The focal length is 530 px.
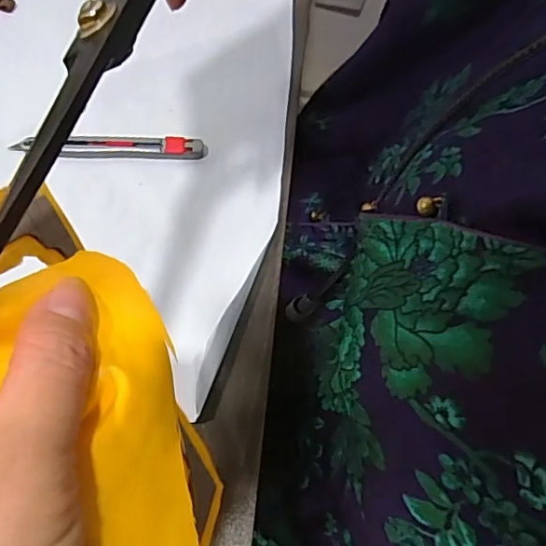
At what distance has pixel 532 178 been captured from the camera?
233mm

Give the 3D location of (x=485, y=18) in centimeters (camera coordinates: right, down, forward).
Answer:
(11.2, -14.1, 34.8)

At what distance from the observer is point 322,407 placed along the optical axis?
0.36 metres

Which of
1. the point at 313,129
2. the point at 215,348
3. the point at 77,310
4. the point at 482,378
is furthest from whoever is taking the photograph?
the point at 313,129

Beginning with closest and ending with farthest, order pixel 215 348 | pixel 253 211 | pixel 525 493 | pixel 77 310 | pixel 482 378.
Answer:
pixel 77 310 → pixel 525 493 → pixel 482 378 → pixel 215 348 → pixel 253 211

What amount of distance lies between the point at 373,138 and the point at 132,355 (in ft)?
1.07

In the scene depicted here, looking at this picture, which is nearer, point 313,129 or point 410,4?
point 410,4

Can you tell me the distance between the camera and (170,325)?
0.35m

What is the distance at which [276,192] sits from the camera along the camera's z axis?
41.5 cm

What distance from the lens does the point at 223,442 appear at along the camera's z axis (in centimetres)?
34.2

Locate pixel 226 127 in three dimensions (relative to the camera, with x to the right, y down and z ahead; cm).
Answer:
(-4.2, -11.5, 43.7)

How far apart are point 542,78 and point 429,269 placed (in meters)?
0.09

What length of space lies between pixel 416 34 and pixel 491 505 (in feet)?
0.94

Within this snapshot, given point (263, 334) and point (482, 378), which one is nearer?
point (482, 378)

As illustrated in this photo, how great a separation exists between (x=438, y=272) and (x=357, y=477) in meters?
0.11

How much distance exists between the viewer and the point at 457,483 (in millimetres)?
217

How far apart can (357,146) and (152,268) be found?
0.604 feet

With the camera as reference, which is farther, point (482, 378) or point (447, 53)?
point (447, 53)

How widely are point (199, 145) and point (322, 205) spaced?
0.366ft

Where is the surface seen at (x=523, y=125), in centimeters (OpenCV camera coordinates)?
(9.8, -5.9, 25.4)

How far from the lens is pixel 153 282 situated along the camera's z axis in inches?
14.53

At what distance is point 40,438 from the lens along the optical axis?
96mm

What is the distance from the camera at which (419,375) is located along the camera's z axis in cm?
24.9
